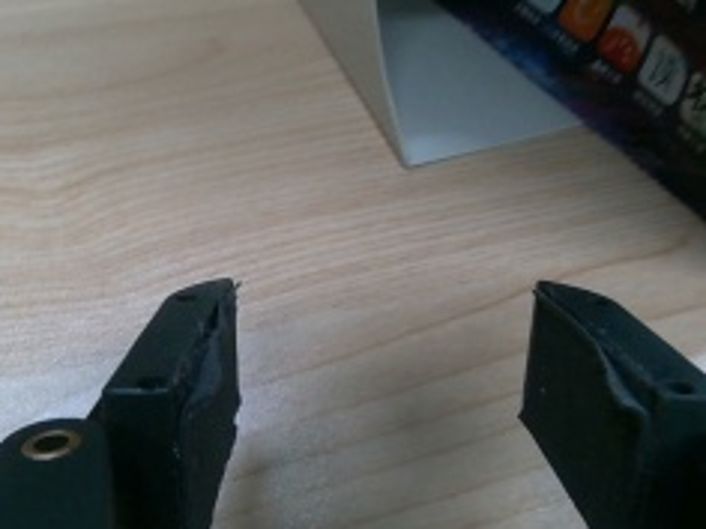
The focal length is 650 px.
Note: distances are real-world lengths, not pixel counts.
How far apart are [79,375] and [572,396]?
88mm

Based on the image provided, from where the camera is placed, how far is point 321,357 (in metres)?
0.128

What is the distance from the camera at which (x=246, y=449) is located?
11.5cm

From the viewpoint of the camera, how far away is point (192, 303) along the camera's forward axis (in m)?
0.090

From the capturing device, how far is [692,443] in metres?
0.070

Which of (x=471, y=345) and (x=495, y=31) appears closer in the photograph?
(x=471, y=345)

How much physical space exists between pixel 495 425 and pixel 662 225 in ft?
0.228

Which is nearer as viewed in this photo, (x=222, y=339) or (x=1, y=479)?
(x=1, y=479)

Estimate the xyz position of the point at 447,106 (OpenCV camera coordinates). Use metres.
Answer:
(0.025, -0.042, 0.174)

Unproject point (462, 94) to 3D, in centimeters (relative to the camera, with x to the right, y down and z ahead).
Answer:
(2.9, -4.5, 17.8)

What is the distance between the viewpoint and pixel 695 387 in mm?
71

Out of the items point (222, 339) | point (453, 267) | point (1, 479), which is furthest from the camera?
point (453, 267)

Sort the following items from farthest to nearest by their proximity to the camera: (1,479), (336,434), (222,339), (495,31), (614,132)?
(495,31) > (614,132) > (336,434) > (222,339) > (1,479)

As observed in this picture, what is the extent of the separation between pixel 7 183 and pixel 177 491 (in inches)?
4.22

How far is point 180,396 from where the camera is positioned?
7.1 centimetres

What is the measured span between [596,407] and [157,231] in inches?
3.91

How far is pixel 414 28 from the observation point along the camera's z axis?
0.633 feet

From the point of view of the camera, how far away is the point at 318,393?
123 millimetres

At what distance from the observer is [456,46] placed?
0.622ft

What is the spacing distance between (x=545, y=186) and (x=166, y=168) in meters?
0.091

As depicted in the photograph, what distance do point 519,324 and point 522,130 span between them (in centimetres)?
5.9

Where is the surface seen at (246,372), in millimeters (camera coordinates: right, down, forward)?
(-21, 21, 124)
